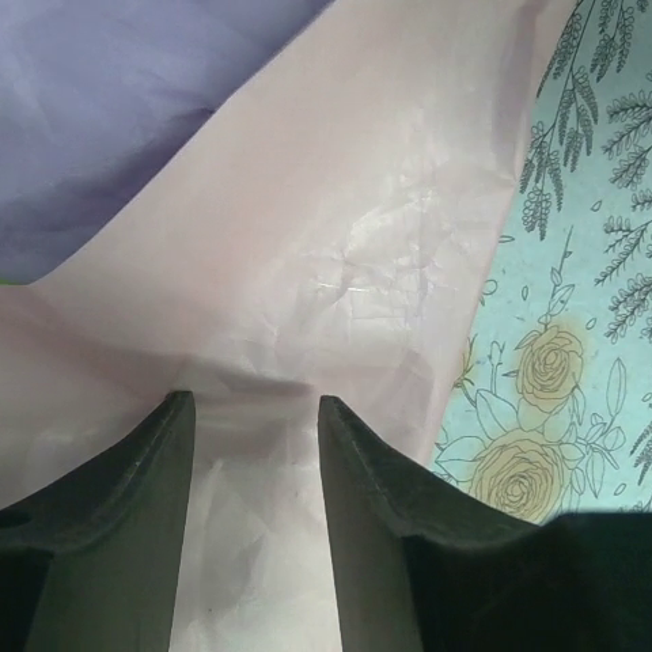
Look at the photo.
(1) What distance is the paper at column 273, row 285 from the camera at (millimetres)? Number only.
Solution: 152
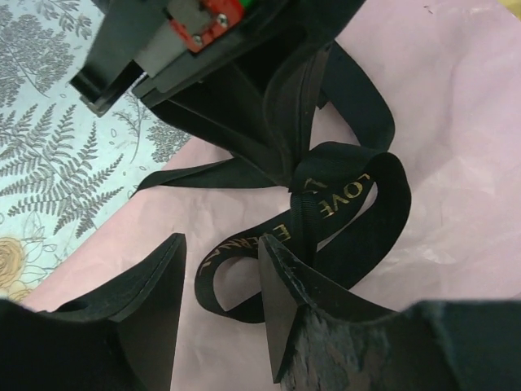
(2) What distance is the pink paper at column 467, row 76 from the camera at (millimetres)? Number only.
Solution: 180
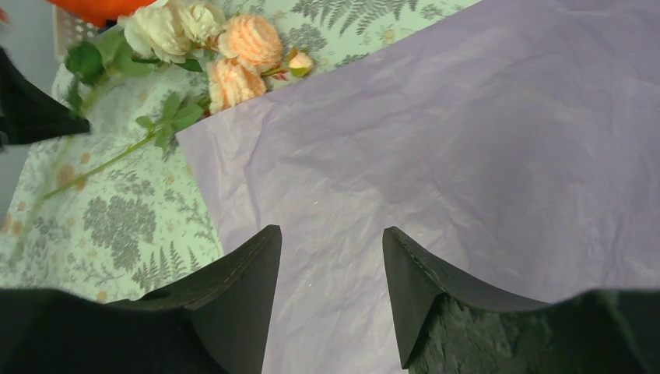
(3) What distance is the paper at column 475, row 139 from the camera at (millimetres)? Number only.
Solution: 327
